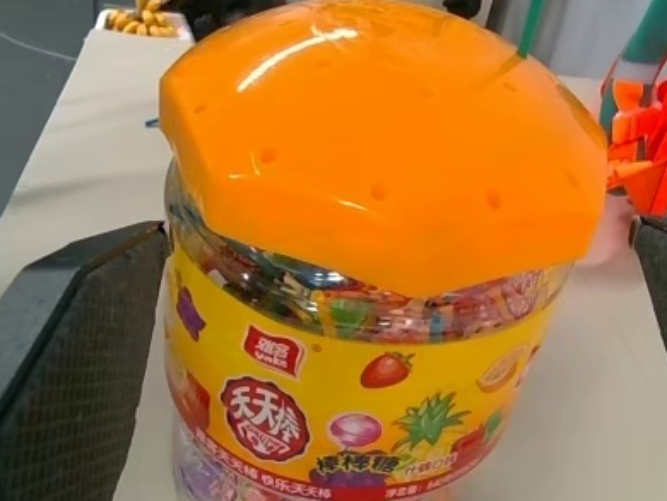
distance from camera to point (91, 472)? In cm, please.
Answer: Approximately 7.6 centimetres.
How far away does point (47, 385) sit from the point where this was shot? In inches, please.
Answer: It's about 2.6 inches away.
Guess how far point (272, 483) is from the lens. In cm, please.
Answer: Estimated at 20.4 centimetres.
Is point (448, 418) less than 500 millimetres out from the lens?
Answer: Yes.
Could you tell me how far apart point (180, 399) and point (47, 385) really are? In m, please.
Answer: I get 0.157 metres.
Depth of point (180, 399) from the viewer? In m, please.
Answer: Close to 0.218 metres.
